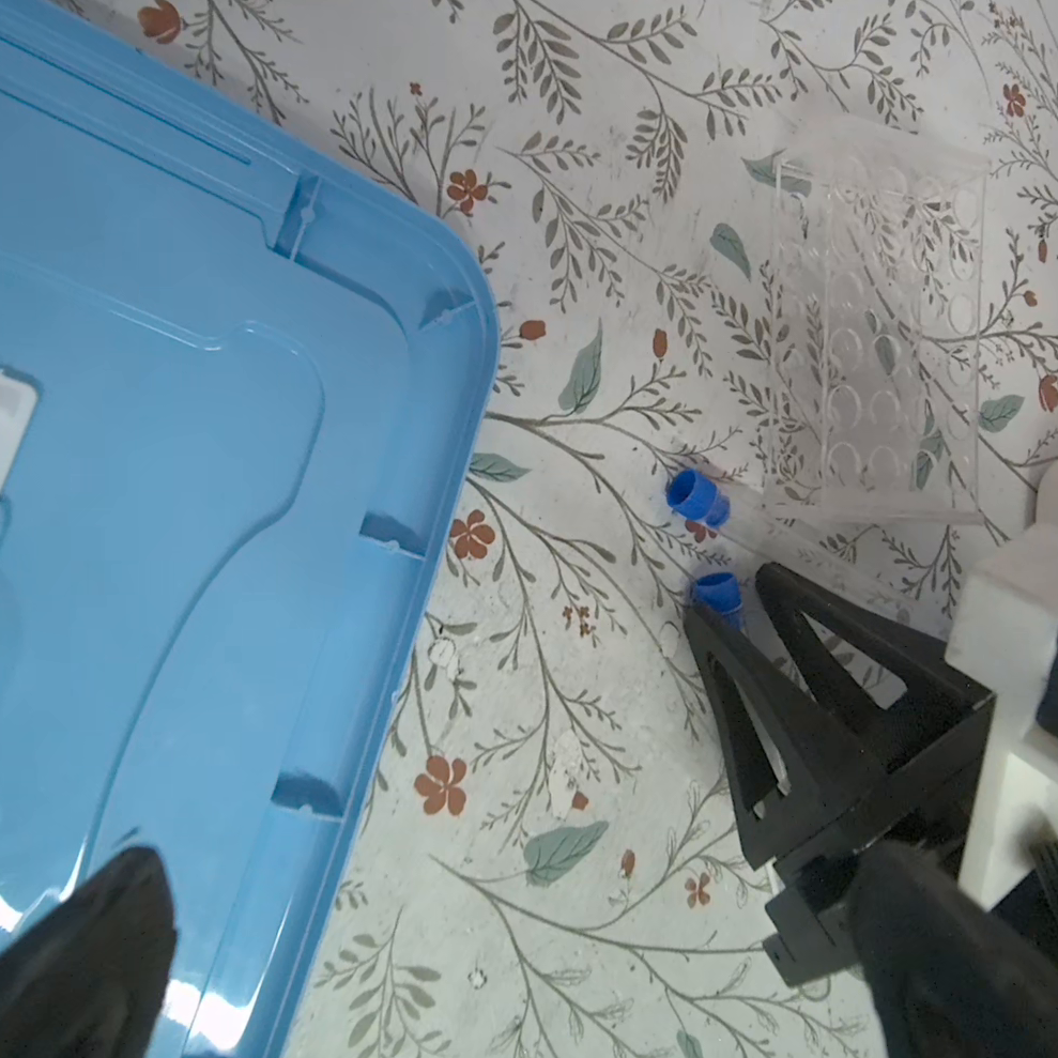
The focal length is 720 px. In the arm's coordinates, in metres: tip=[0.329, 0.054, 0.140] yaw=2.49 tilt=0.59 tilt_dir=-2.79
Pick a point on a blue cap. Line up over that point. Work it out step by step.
Blue cap: at (694, 494)
Going straight down, the gripper lands at: (369, 669)
Gap right in the picture: about 0.113 m
Gap up in the picture: about 0.050 m
Picture right, in the arm's axes = (cos(yaw), sin(yaw)) = (cos(2.49), sin(2.49)) = (-0.795, 0.606)
Picture up, in the arm's axes = (-sin(yaw), cos(yaw)) = (-0.606, -0.795)
Move = gap right * picture right + gap up * picture up = 0.113 * (-0.795, 0.606) + 0.050 * (-0.606, -0.795) = (-0.120, 0.029) m
Target = tip + move = (0.329, 0.054) + (-0.120, 0.029) = (0.209, 0.083) m
Length of the move = sqrt((-0.120)^2 + 0.029^2) = 0.123 m
Lined up before the move (within 0.02 m)? 0.123 >= 0.02, so no
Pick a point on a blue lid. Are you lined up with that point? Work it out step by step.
Blue lid: at (24, 383)
Going straight down, the gripper lands at: (369, 669)
Gap right in the picture: about -0.088 m
Gap up in the picture: about 0.076 m
Picture right, in the arm's axes = (cos(yaw), sin(yaw)) = (cos(2.49), sin(2.49)) = (-0.795, 0.606)
Picture up, in the arm's axes = (-sin(yaw), cos(yaw)) = (-0.606, -0.795)
Move = gap right * picture right + gap up * picture up = -0.088 * (-0.795, 0.606) + 0.076 * (-0.606, -0.795) = (0.024, -0.114) m
Target = tip + move = (0.329, 0.054) + (0.024, -0.114) = (0.353, -0.060) m
Length of the move = sqrt(0.024^2 + (-0.114)^2) = 0.116 m
Lined up (within 0.02 m)? 0.116 >= 0.02, so no
